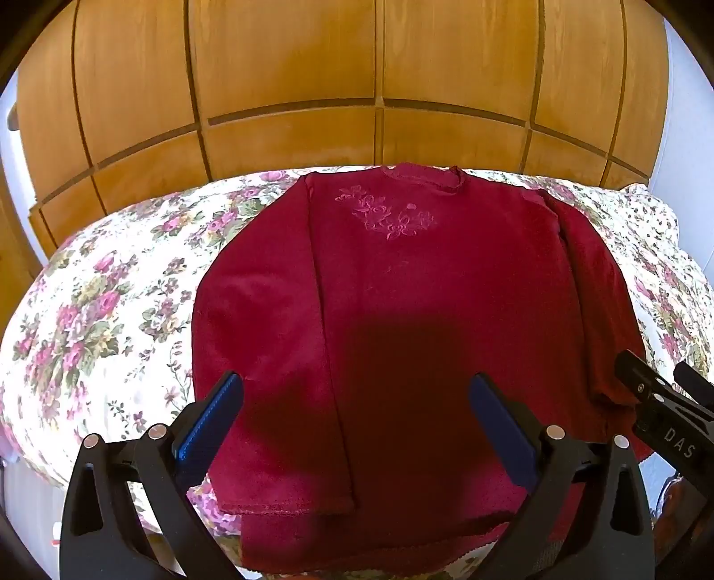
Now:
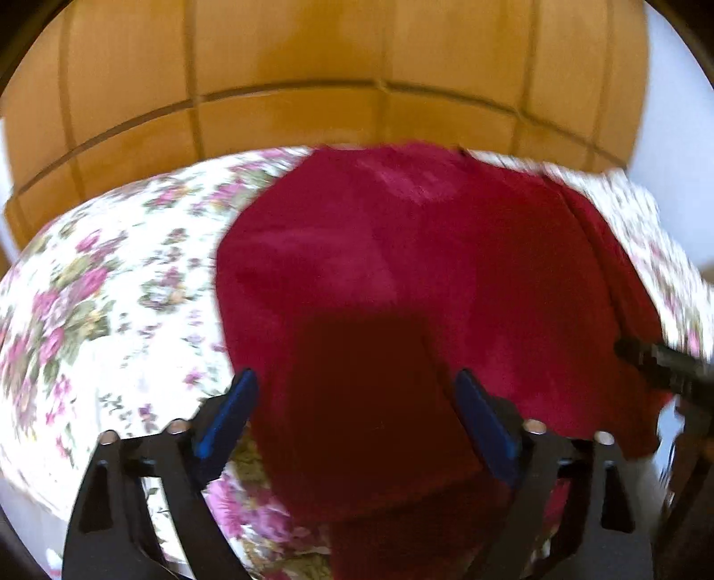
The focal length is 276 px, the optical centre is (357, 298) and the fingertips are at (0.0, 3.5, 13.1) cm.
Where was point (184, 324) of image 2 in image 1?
[170, 352]
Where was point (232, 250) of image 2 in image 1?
[208, 290]
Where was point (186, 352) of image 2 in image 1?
[169, 376]
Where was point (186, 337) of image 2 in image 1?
[170, 364]
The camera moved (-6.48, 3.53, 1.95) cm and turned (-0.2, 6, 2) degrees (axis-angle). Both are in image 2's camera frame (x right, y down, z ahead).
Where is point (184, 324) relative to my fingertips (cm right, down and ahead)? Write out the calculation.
In image 1: (170, 352)
Lens distortion: too large to triangulate
Depth by eye ≈ 16.3 cm
Right of the camera ≈ -11.9 cm
Down from the camera ≈ 1.8 cm
From the fingertips = (right, down, depth) - fingertips = (-11.9, 1.8, 16.3) - (0.0, 3.5, 13.1) = (-11.9, -1.7, 3.2) cm
Would closing now pinch that exact spot? no
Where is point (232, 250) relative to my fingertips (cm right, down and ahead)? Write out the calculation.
In image 1: (208, 290)
Lens distortion: too large to triangulate
Depth by eye ≈ 20.1 cm
Right of the camera ≈ -9.9 cm
Down from the camera ≈ -3.8 cm
From the fingertips = (right, down, depth) - fingertips = (-9.9, -3.8, 20.1) - (0.0, 3.5, 13.1) = (-9.9, -7.3, 7.0) cm
Would closing now pinch that exact spot? no
